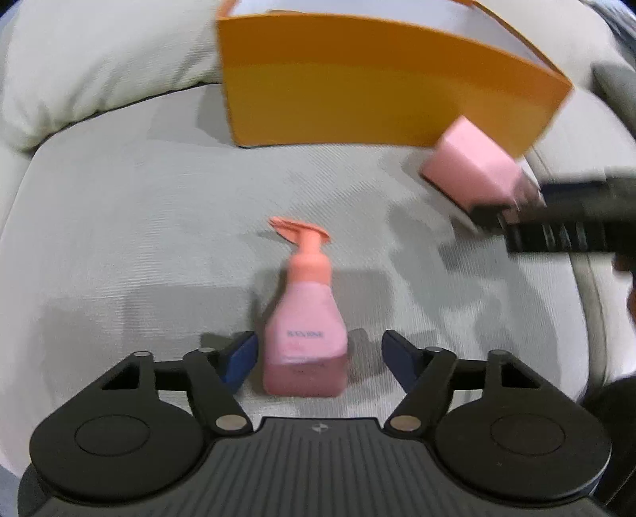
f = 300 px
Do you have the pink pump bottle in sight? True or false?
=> true
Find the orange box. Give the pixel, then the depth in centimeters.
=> column 378, row 80, 17.9 centimetres
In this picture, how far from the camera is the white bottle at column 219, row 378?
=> I can't spot any white bottle.
